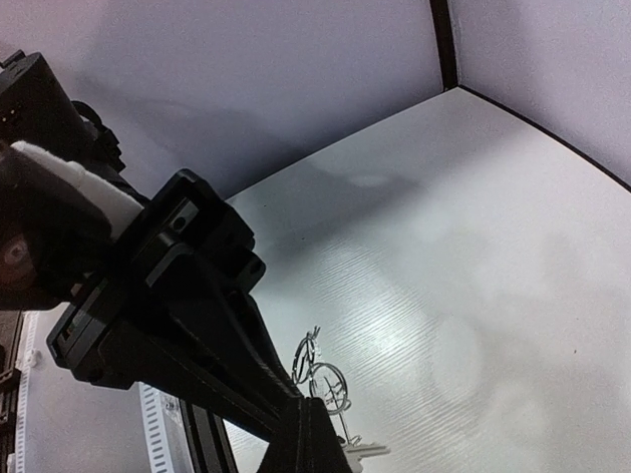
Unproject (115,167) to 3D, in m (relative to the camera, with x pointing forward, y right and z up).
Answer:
(0.207, -0.138, 0.048)

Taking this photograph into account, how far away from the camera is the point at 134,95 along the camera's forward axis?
537 millimetres

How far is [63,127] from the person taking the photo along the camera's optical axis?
0.128 metres

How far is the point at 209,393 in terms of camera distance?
4.12 inches

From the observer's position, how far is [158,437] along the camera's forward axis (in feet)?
1.256

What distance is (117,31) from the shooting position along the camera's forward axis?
1.481 feet

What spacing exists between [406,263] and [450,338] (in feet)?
0.414

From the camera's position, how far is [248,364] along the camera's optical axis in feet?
0.351

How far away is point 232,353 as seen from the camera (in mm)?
107

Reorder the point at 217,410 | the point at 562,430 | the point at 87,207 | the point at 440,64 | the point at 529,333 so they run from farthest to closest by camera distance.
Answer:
the point at 440,64, the point at 529,333, the point at 562,430, the point at 217,410, the point at 87,207

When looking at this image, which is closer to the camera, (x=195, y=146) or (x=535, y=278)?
(x=535, y=278)

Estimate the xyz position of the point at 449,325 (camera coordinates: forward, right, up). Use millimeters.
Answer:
(383, 162, -106)

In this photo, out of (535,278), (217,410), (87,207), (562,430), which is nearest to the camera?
(87,207)

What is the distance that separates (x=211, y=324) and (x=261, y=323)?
4.5 centimetres

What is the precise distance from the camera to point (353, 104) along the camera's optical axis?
73.9cm

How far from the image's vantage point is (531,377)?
12.10 inches

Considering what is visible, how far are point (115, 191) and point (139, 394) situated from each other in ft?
1.505

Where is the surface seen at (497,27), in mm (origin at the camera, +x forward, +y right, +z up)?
(545, 373, 424)

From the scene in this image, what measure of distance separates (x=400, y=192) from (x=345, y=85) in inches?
12.10

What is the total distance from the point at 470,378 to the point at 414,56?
0.705m

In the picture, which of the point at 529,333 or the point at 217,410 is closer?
the point at 217,410

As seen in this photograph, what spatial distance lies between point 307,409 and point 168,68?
630mm
